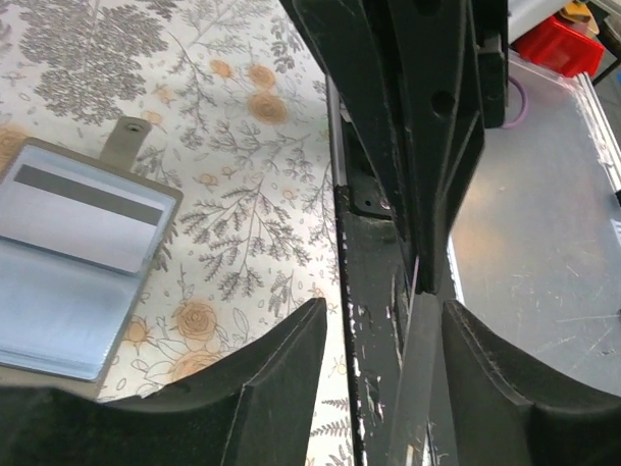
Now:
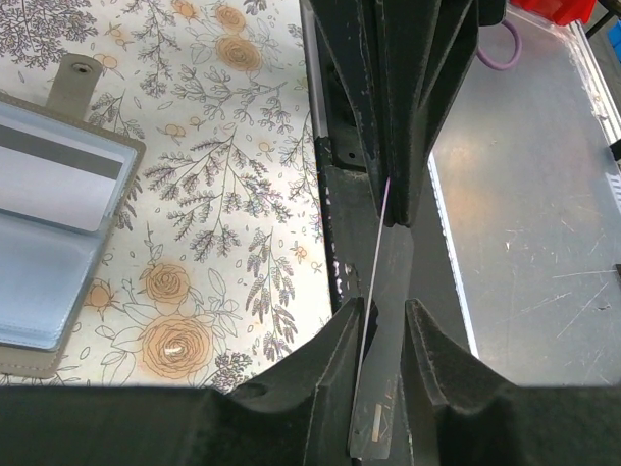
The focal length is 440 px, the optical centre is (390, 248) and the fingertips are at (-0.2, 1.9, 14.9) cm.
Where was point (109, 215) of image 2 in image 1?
[149, 258]
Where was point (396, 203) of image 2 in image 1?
[424, 277]
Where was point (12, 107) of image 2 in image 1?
[74, 162]
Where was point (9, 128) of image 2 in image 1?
[70, 180]
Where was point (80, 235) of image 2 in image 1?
[123, 275]
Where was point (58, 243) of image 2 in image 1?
[104, 283]
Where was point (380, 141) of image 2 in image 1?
[410, 225]
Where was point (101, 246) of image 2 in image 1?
[140, 286]
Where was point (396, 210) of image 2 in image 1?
[424, 283]
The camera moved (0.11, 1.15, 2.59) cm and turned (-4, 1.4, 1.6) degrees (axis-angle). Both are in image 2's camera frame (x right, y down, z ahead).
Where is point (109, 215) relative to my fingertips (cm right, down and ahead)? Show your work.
Same point in image 1: (149, 258)
Lens distortion: small
Without the rotation = (149, 258) rotated by (4, -1.4, -1.6) degrees = (135, 234)
Disparity in x = 135 - 109 = 26 px
Pixels from centre = 135 - 390 = -255 px
Depth = (focal length * move right - pixels from centre * move ahead) / disparity = (440 * 0.11 - (-255) * 2.59) / 26 = (48.4 - (-660.45)) / 26 = 708.85 / 26 = 27.3 cm
Right of the camera ~ -17.7 cm
Down from the camera ~ -2.0 cm
Offset = (right, down, depth) - fingertips = (-17.7, -2.0, 27.3) - (-0.2, 1.9, 14.9) = (-17.5, -3.9, 12.4) cm
If I closed now, would that point be between the fingertips? no
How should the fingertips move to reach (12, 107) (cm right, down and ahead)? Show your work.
Same point in image 1: (74, 162)
Lens distortion: small
Without the rotation = (74, 162) rotated by (4, -1.4, -1.6) degrees = (49, 137)
Disparity in x = 49 - 12 = 37 px
Pixels from centre = 49 - 390 = -341 px
Depth = (focal length * move right - pixels from centre * move ahead) / disparity = (440 * 0.11 - (-341) * 2.59) / 37 = (48.4 - (-883.19)) / 37 = 931.59 / 37 = 25.2 cm
Right of the camera ~ -22.0 cm
Down from the camera ~ -8.2 cm
Offset = (right, down, depth) - fingertips = (-22.0, -8.2, 25.2) - (-0.2, 1.9, 14.9) = (-21.8, -10.1, 10.3) cm
If I closed now, would that point be between the fingertips? no
